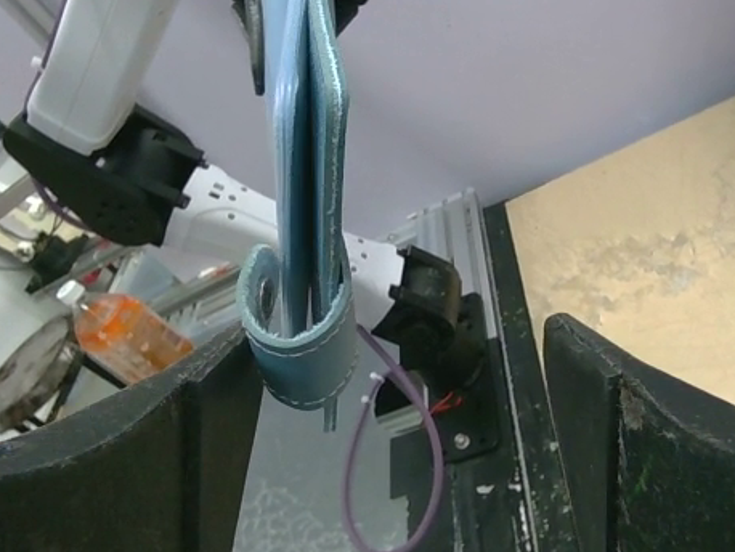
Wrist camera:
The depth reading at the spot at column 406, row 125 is 0.783m.
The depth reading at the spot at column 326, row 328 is 0.118m.
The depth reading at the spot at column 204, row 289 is 1.147m.
